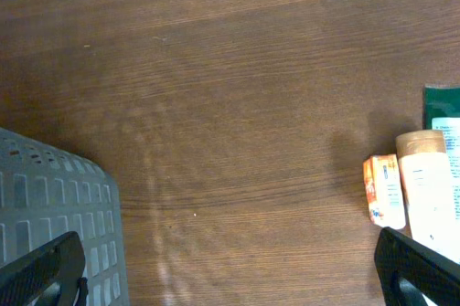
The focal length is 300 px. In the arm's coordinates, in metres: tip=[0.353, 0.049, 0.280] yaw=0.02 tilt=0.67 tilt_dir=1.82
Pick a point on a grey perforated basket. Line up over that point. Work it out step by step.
Grey perforated basket: at (24, 192)
Spot straight below the gripper: (270, 212)
Gap right in the image ≈ -0.175 m
Gap up in the image ≈ 0.019 m
Image right, in the arm's axes = (cos(yaw), sin(yaw)) = (cos(0.02), sin(0.02)) = (1.000, 0.020)
Image up, in the arm's axes = (-sin(yaw), cos(yaw)) = (-0.020, 1.000)
Move = gap right × image right + gap up × image up = -0.175 × (1.000, 0.020) + 0.019 × (-0.020, 1.000) = (-0.175, 0.015) m
New position = tip + move = (0.353, 0.049) + (-0.175, 0.015) = (0.178, 0.064) m
Distance to move = √((-0.175)² + 0.015²) = 0.176 m
Lined up before moving (within 0.02 m)? 0.176 ≥ 0.02, so no
